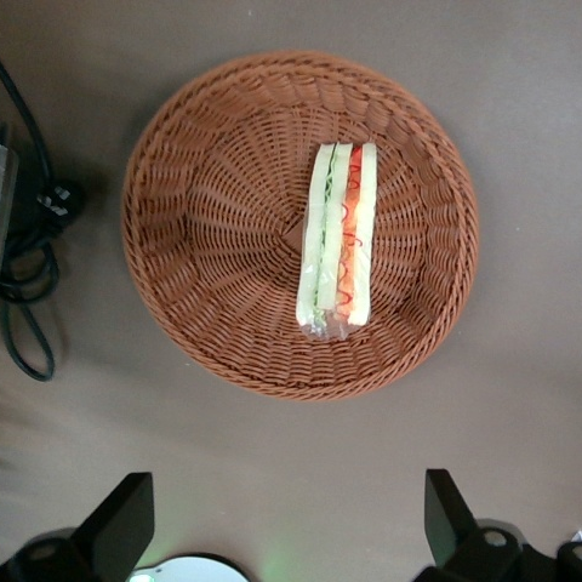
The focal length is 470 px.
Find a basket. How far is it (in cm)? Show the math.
Location: (216, 187)
Opposite edges: (123, 226), (477, 226)
Apparent size = 477 - 123 = 354 px
Real size: about 28.7 cm
Depth = focal length * real size / apparent size = 470 * 28.7 / 354 = 38.1 cm
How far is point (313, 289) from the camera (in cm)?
32.9
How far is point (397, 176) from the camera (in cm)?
39.3
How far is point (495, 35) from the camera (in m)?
0.36
